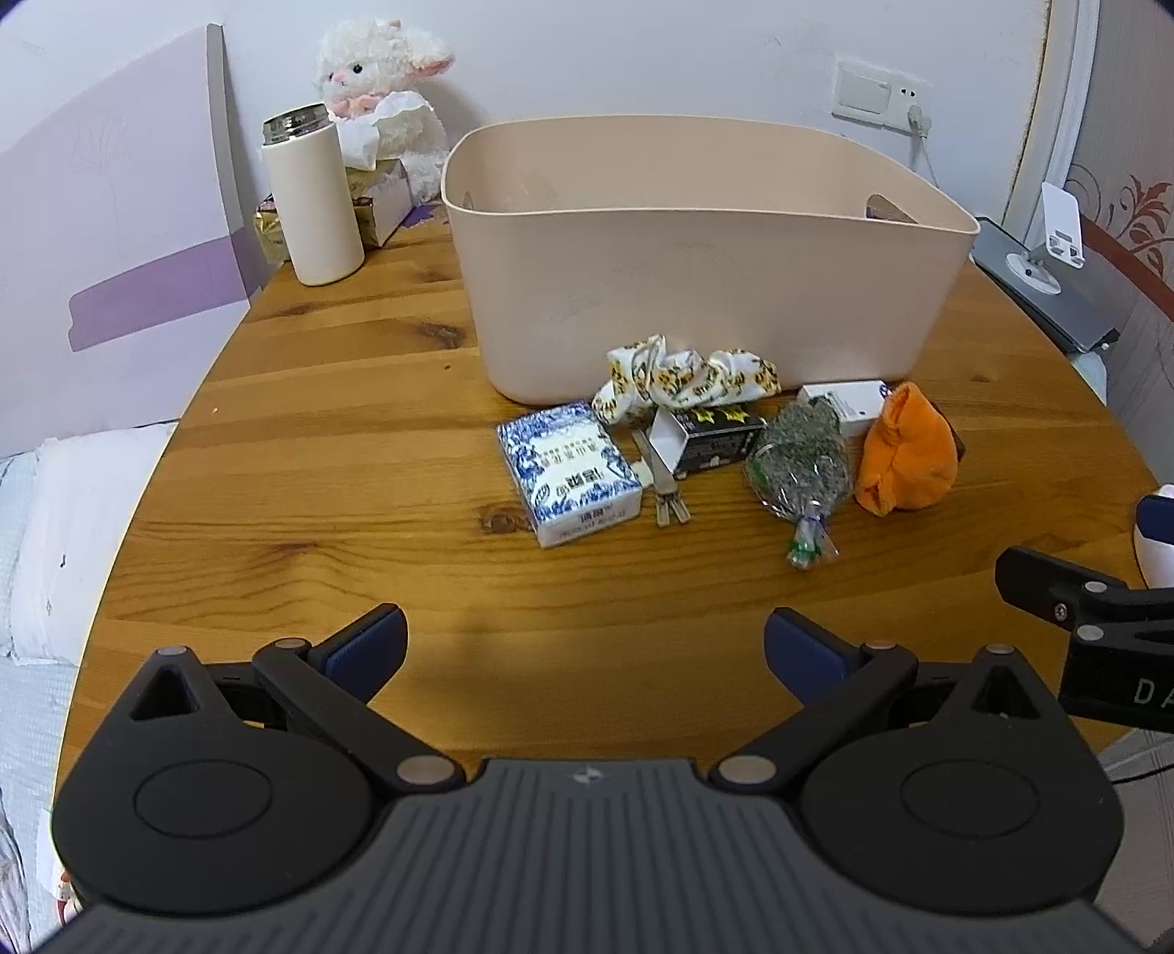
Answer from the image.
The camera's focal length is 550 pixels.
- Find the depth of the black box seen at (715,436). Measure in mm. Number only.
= 244
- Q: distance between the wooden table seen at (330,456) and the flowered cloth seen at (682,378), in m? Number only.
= 0.191
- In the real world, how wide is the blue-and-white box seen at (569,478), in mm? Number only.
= 48
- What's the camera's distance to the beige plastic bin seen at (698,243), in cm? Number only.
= 21.2
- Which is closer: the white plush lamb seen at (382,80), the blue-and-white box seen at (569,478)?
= blue-and-white box
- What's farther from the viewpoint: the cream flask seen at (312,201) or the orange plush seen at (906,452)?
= cream flask
